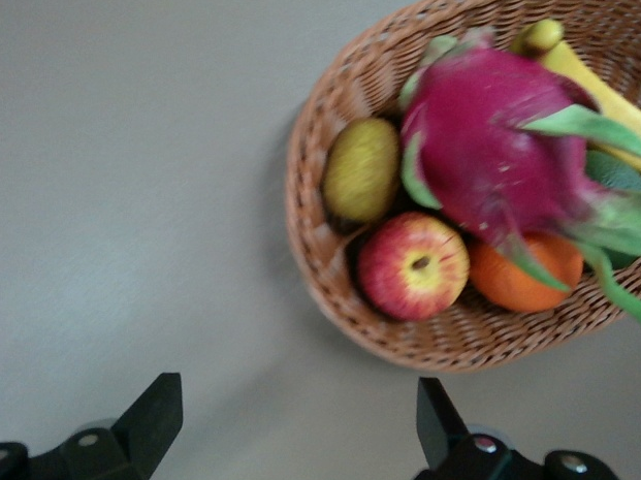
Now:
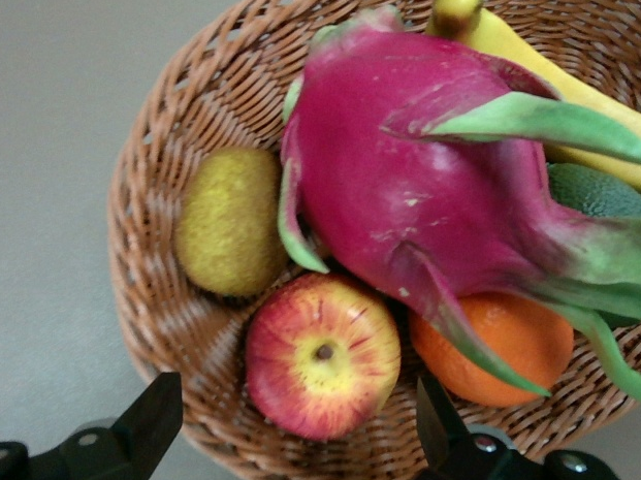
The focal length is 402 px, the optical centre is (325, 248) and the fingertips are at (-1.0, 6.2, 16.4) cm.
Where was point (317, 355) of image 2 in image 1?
[416, 264]
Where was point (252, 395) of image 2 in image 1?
[367, 288]
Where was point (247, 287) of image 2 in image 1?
[372, 215]
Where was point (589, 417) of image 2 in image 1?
[583, 325]
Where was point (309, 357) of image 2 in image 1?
[411, 265]
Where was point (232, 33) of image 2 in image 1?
[382, 36]
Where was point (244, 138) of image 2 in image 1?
[364, 109]
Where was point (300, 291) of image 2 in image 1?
[409, 221]
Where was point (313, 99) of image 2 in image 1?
[438, 94]
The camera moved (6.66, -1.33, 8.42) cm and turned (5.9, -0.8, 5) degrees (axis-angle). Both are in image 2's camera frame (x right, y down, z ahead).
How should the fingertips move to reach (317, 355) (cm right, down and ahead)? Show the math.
Same point in image 1: (416, 264)
Lens distortion: small
Without the rotation = (416, 264) rotated by (-5.9, 0.8, -5) degrees = (426, 297)
Shift in x = 426 - 317 = 109 px
Pixels from centre = 426 - 325 = 101 px
Depth = (focal length * move right - pixels from centre * move ahead) / shift = (402 * 6.66 - 101 * 8.42) / 109 = (2677.32 - 850.42) / 109 = 1826.9 / 109 = 16.8 cm
Right of the camera = (x - centre x) * depth / focal length = (317 - 325) * 16.8 / 402 = -0.3 cm
Down from the camera = (y - centre y) * depth / focal length = (355 - 248) * 16.8 / 402 = 4.5 cm
Offset = (right, down, depth) - fingertips = (-0.3, 4.5, 16.8) - (-1.0, 6.2, 16.4) = (0.7, -1.7, 0.4) cm
Between the fingers? maybe
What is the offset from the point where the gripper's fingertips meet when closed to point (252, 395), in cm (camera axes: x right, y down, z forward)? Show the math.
Same point in image 1: (367, 288)
Lens distortion: small
Without the rotation = (367, 288) rotated by (-5.9, 0.8, -5) degrees = (379, 326)
Shift in x = 379 - 252 = 127 px
Pixels from centre = 379 - 325 = 54 px
Depth = (focal length * move right - pixels from centre * move ahead) / shift = (402 * 6.66 - 54 * 8.42) / 127 = (2677.32 - 454.68) / 127 = 2222.64 / 127 = 17.5 cm
Right of the camera = (x - centre x) * depth / focal length = (252 - 325) * 17.5 / 402 = -3.2 cm
Down from the camera = (y - centre y) * depth / focal length = (395 - 248) * 17.5 / 402 = 6.4 cm
Offset = (right, down, depth) - fingertips = (-3.2, 6.4, 17.5) - (-1.0, 6.2, 16.4) = (-2.2, 0.2, 1.1) cm
Between the fingers? maybe
